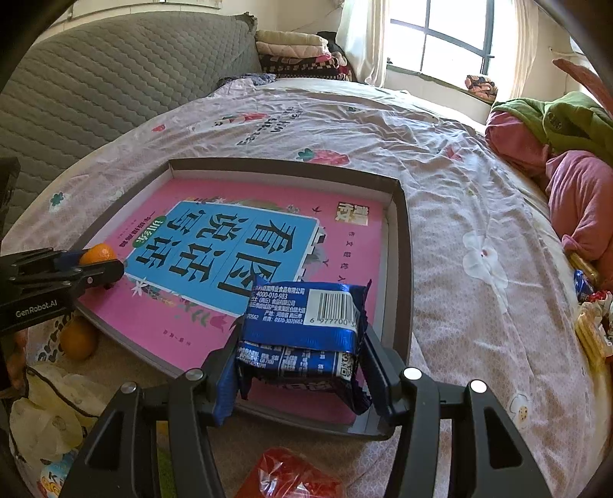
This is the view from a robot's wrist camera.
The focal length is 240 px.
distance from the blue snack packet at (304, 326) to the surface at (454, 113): 142.1 cm
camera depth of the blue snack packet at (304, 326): 9.9 cm
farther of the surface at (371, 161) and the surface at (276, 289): the surface at (371, 161)
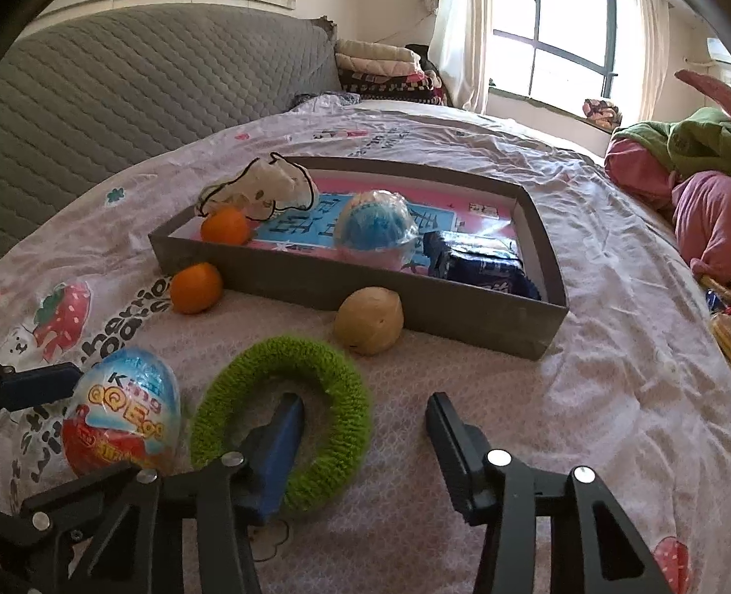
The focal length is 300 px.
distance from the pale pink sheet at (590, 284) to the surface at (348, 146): 44.1 cm
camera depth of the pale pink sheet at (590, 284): 20.5 cm
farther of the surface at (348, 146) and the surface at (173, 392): the surface at (348, 146)
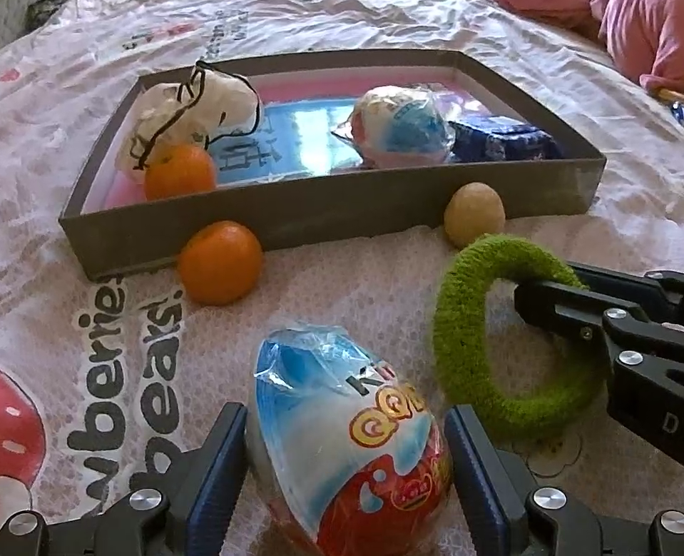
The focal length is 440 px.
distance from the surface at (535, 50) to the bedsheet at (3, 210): 65.8 cm
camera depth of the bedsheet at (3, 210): 23.0 cm
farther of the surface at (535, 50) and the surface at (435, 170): the surface at (535, 50)
